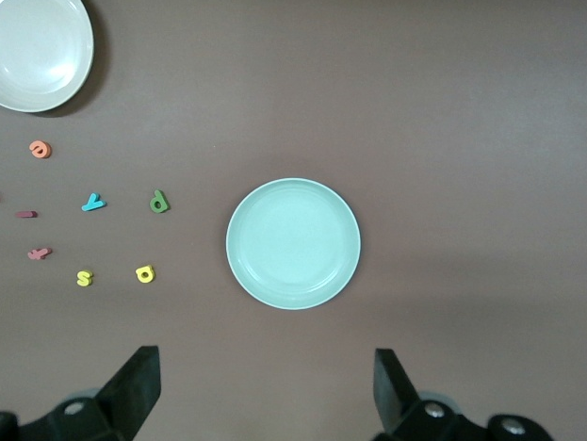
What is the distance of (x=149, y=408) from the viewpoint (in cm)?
13.7

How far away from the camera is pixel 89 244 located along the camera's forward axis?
0.58 m

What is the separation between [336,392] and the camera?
0.59 meters

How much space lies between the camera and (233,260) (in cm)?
55.1

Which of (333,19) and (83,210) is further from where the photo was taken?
(83,210)

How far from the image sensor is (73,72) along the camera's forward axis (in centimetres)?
53.0

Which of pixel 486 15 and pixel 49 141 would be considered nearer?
pixel 486 15

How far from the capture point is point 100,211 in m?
0.57

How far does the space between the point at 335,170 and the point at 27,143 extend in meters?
0.47

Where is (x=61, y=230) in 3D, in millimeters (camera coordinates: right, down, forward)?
(-368, 16, 575)

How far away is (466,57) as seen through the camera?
20.34 inches

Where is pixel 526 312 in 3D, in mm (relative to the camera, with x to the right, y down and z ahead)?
(365, 144, 564)

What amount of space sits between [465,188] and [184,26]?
0.48m

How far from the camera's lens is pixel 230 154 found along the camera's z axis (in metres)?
0.55

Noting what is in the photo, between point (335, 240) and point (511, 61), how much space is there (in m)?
0.36

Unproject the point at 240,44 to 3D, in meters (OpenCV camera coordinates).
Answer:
(-0.076, -0.253, 0.526)

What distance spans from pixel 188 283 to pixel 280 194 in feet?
0.67

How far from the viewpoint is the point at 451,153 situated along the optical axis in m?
0.54

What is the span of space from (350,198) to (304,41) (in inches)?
9.25

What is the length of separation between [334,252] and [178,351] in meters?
0.30
